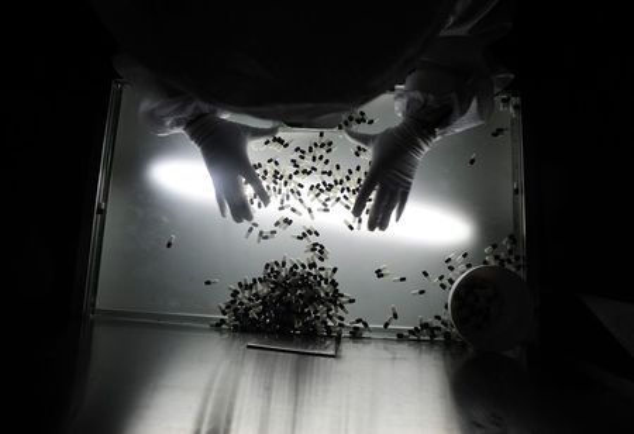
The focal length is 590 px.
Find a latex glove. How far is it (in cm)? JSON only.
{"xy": [390, 169], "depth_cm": 91.3}
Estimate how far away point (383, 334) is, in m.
1.177
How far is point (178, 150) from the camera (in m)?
1.291
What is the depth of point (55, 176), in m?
1.252
